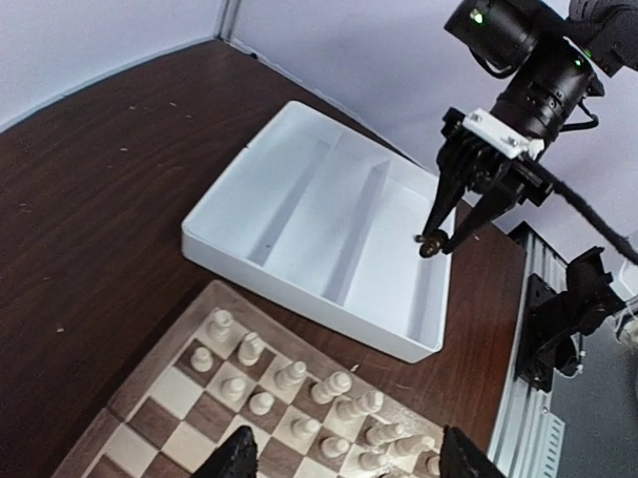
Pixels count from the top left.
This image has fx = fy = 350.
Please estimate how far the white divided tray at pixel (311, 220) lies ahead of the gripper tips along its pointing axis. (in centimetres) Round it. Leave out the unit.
32
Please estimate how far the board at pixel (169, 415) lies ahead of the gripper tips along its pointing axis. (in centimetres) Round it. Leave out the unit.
9
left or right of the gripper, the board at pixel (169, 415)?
left
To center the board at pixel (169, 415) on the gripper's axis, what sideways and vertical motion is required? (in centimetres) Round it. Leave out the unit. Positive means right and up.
-13, -10
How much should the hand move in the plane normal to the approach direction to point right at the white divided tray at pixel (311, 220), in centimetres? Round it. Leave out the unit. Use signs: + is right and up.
-4, -3
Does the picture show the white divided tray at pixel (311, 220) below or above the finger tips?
above
